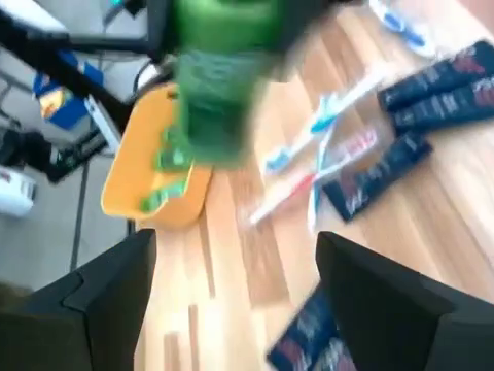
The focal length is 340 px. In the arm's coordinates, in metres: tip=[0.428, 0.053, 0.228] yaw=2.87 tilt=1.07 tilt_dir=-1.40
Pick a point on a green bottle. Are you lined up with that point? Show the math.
Green bottle: pixel (228, 27)
Going straight down, the gripper lands at: (400, 333)
Offset right in the picture ≈ 0.020 m (measured in the arm's xy plane; from this camera angle, the point appears left of the landing spot)
Offset up in the picture ≈ 0.061 m
Picture right, in the arm's axes = (cos(yaw), sin(yaw)) = (cos(2.87), sin(2.87)) = (-0.963, 0.268)
Picture up, in the arm's axes = (-sin(yaw), cos(yaw)) = (-0.268, -0.963)
Move = offset right × picture right + offset up × picture up = 0.020 × (-0.963, 0.268) + 0.061 × (-0.268, -0.963) = (-0.036, -0.053) m
New position = tip + move = (0.428, 0.053) + (-0.036, -0.053) = (0.392, 0.000) m
Length of the move = √((-0.036)² + (-0.053)²) = 0.064 m
Lined up (within 0.02 m)? 0.064 ≥ 0.02, so no
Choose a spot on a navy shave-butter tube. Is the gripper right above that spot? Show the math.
Navy shave-butter tube: pixel (354, 191)
Going straight down, the gripper lands at: (400, 333)
Offset right in the picture ≈ -0.002 m
Offset up in the picture ≈ 0.125 m
Picture right, in the arm's axes = (cos(yaw), sin(yaw)) = (cos(2.87), sin(2.87)) = (-0.963, 0.268)
Picture up, in the arm's axes = (-sin(yaw), cos(yaw)) = (-0.268, -0.963)
Move = offset right × picture right + offset up × picture up = -0.002 × (-0.963, 0.268) + 0.125 × (-0.268, -0.963) = (-0.032, -0.121) m
New position = tip + move = (0.428, 0.053) + (-0.032, -0.121) = (0.396, -0.068) m
Length of the move = √((-0.032)² + (-0.121)²) = 0.125 m
Lined up (within 0.02 m)? 0.125 ≥ 0.02, so no
